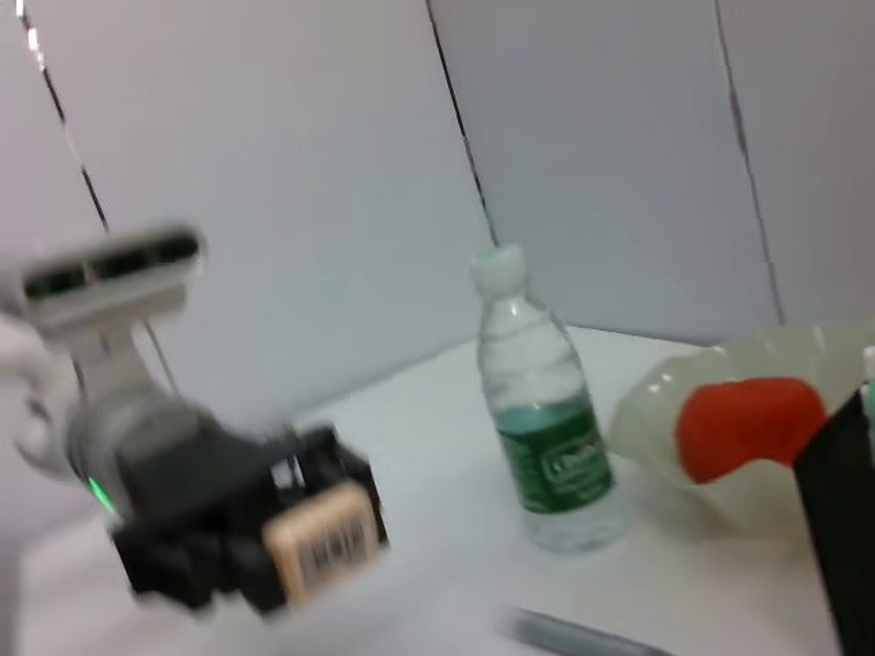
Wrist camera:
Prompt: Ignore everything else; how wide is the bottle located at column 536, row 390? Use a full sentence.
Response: The bottle located at column 536, row 390 is approximately 0.056 m in width.

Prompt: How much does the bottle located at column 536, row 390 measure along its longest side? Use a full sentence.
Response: The actual length of the bottle located at column 536, row 390 is close to 0.180 m.

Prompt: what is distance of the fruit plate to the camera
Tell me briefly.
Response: The fruit plate is at a depth of 0.412 m.

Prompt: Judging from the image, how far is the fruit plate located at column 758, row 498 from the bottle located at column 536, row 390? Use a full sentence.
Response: Between the fruit plate located at column 758, row 498 and the bottle located at column 536, row 390, the distance is 0.124 m.

